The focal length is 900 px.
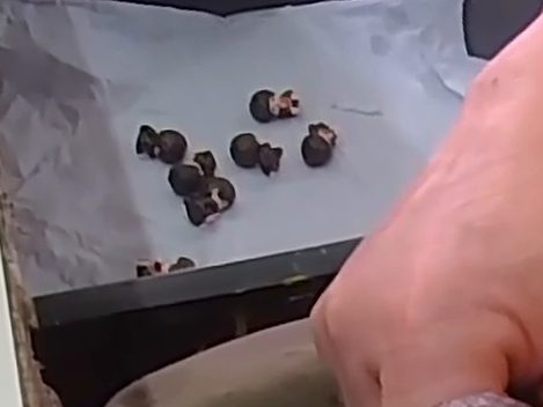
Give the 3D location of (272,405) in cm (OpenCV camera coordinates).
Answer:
(0.0, 6.8, 30.2)

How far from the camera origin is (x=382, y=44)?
77.9cm

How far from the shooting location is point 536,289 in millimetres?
191

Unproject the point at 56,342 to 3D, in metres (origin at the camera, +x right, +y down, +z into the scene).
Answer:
(-0.099, 0.064, 0.408)

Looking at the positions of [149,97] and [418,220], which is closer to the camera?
[418,220]

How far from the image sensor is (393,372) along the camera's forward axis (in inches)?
7.42

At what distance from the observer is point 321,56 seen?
2.517ft

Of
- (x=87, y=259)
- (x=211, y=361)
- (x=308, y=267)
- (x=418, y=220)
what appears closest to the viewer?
(x=418, y=220)

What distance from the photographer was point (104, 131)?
0.700 metres

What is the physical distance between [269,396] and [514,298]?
0.133 metres

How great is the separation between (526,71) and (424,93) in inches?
20.93

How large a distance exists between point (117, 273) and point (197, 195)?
87mm

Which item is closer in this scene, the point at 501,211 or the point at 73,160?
the point at 501,211

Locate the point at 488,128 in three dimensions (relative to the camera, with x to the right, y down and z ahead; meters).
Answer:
(0.054, -0.019, 0.228)

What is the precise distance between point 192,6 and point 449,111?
0.781ft

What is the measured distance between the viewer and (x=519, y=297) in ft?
0.622

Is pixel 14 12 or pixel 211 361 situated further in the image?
pixel 14 12

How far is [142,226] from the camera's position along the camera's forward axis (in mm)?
624

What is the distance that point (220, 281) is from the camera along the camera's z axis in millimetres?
431

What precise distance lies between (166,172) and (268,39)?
178 mm

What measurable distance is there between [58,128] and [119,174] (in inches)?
2.58

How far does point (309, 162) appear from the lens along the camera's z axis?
0.697m

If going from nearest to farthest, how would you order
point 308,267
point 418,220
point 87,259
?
point 418,220, point 308,267, point 87,259
